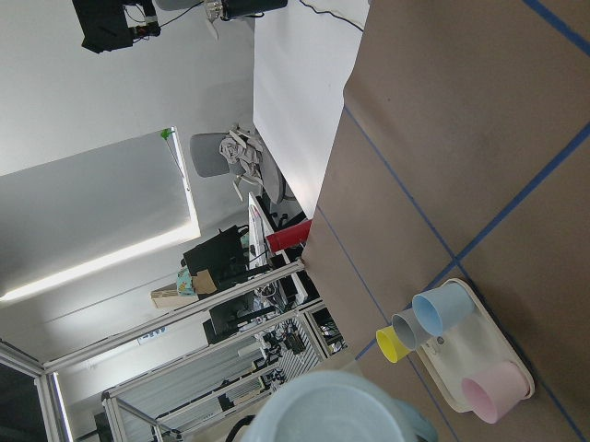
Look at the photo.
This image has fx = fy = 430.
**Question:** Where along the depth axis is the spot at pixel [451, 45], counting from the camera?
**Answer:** I'd estimate 59.0 cm.

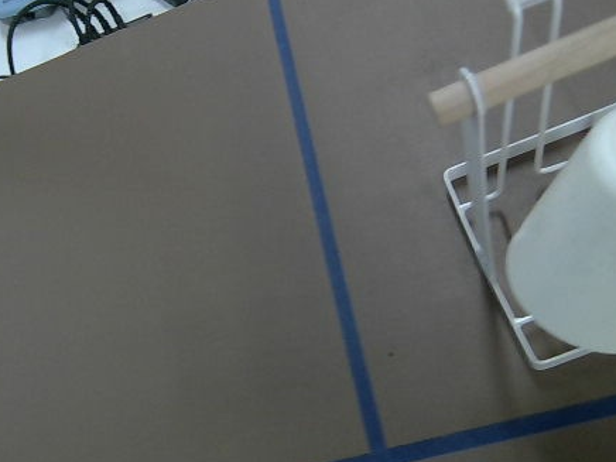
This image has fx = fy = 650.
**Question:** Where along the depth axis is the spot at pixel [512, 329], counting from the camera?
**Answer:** I'd estimate 37.3 cm.

